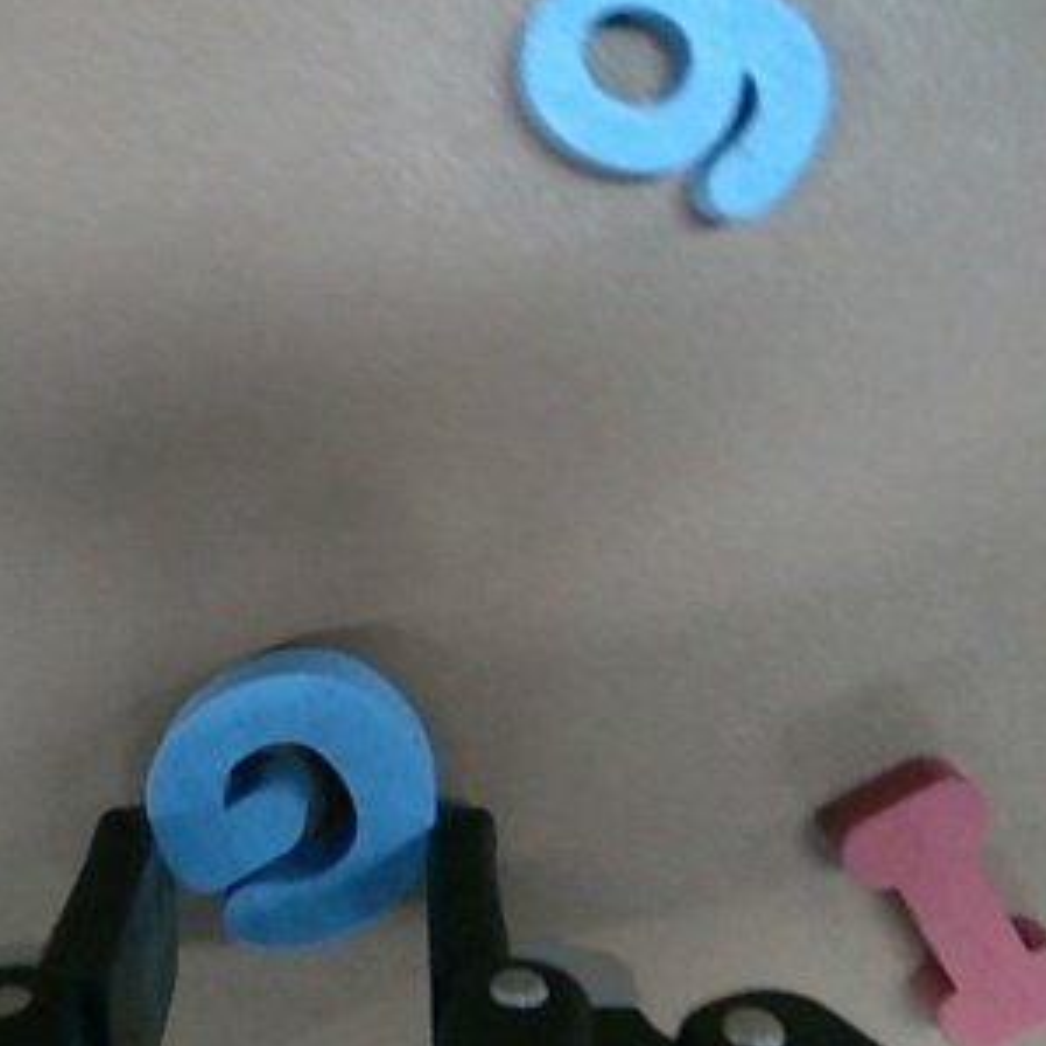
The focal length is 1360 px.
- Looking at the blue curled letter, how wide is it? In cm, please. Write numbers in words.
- three centimetres
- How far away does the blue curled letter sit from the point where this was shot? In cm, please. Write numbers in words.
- fifteen centimetres
